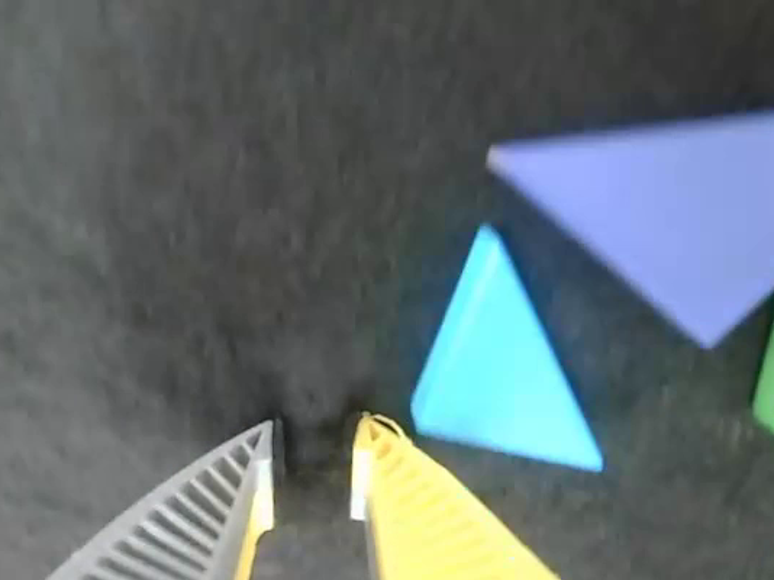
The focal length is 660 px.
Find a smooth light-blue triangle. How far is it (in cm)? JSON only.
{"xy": [496, 364], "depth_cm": 12.0}
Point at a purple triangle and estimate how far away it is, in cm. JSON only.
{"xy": [676, 216], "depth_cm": 10.6}
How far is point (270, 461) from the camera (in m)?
0.12
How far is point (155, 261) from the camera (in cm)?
11.6
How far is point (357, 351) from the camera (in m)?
0.12
